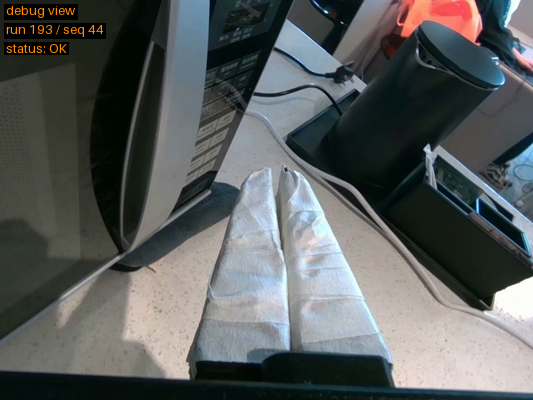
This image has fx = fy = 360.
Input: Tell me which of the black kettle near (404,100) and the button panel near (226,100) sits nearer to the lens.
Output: The button panel
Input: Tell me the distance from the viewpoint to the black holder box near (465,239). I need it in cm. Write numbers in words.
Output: Forty-four centimetres
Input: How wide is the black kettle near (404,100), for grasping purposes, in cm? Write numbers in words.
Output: Eleven centimetres
